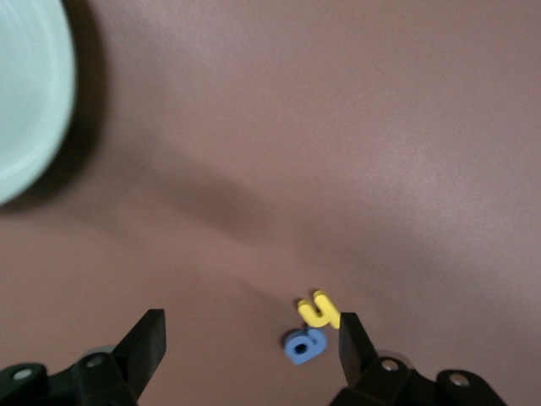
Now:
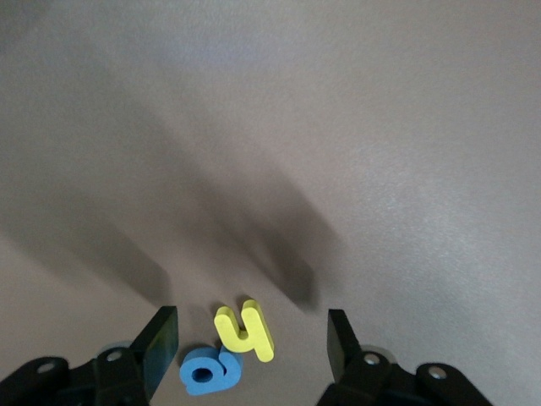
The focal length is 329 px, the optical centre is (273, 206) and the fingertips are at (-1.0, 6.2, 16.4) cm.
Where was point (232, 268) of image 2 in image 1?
[300, 270]
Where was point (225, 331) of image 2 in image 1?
[308, 315]
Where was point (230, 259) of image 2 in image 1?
[297, 267]
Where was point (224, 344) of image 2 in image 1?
[309, 324]
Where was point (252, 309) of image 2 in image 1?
[320, 296]
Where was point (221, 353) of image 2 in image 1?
[309, 331]
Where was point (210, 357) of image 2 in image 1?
[303, 335]
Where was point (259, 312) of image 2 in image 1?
[325, 297]
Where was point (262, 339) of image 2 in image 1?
[333, 314]
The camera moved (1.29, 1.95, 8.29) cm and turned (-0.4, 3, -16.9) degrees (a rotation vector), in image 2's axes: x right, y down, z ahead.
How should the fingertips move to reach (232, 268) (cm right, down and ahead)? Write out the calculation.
Match in image 1: (300, 270)
Lens distortion: small
Corrected for the turn = (300, 270) rotated by (0.4, -3, 16.9) degrees = (264, 270)
Parallax in x = 264 - 232 = 32 px
Pixels from centre = 264 - 273 = -9 px
Depth = (focal length · move right - pixels from centre · move ahead) / parallax = (329 · 1.29 - (-9) · 8.29) / 32 = (424.41 - (-74.61)) / 32 = 499.02 / 32 = 15.6 cm
Right of the camera = (x - centre x) · depth / focal length = (232 - 273) · 15.6 / 329 = -1.9 cm
Down from the camera = (y - centre y) · depth / focal length = (268 - 206) · 15.6 / 329 = 2.9 cm
Offset = (right, down, depth) - fingertips = (-1.9, 2.9, 15.6) - (-1.0, 6.2, 16.4) = (-0.9, -3.3, -0.8) cm
Between the fingers? no
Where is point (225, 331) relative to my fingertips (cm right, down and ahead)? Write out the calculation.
Match in image 1: (308, 315)
Lens distortion: small
Corrected for the turn = (308, 315) rotated by (0.4, -3, 16.9) degrees = (258, 315)
Parallax in x = 258 - 225 = 33 px
Pixels from centre = 258 - 273 = -15 px
Depth = (focal length · move right - pixels from centre · move ahead) / parallax = (329 · 1.29 - (-15) · 8.29) / 33 = (424.41 - (-124.35)) / 33 = 548.76 / 33 = 16.6 cm
Right of the camera = (x - centre x) · depth / focal length = (225 - 273) · 16.6 / 329 = -2.4 cm
Down from the camera = (y - centre y) · depth / focal length = (331 - 206) · 16.6 / 329 = 6.3 cm
Offset = (right, down, depth) - fingertips = (-2.4, 6.3, 16.6) - (-1.0, 6.2, 16.4) = (-1.4, 0.1, 0.2) cm
Between the fingers? yes
